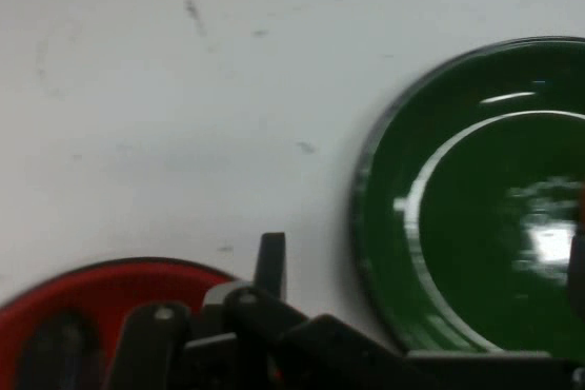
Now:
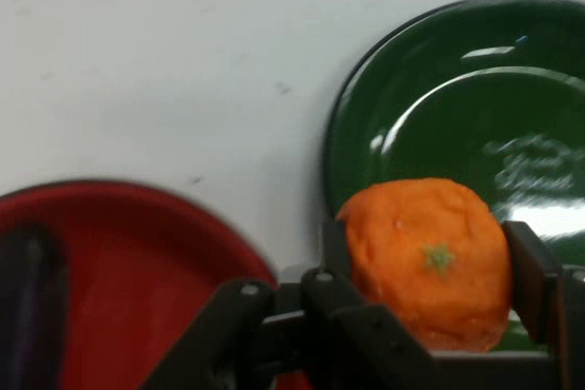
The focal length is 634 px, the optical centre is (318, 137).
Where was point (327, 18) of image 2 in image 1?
[344, 74]
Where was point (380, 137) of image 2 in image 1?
[406, 190]
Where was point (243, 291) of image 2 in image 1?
on the gripper
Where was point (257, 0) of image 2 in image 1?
[274, 62]
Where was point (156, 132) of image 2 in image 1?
[186, 200]
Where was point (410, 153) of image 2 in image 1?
[437, 204]
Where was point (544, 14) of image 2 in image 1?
[559, 55]
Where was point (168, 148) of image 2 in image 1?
[199, 215]
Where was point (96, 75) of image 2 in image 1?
[125, 148]
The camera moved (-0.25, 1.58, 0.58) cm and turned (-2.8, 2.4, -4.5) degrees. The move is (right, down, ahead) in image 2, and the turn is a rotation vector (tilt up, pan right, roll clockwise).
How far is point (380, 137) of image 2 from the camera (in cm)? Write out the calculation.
In image 1: (406, 190)
Lens distortion: small
With the camera's turn undone = (406, 190) rotated by (2.8, -2.4, 4.5) degrees = (376, 164)
Disparity in y = 164 − 137 = 27 px
Pixels from centre = 164 − 137 = 27 px
Depth = (focal length × move down − pixels from centre × move ahead) / disparity = (634 × 1.58 − 27 × 0.58) / 27 = (1001.72 − 15.66) / 27 = 986.06 / 27 = 36.5 cm
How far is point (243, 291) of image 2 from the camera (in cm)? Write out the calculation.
In image 1: it moves with the camera, so can't triangulate
Depth by eye ≈ 13.0 cm
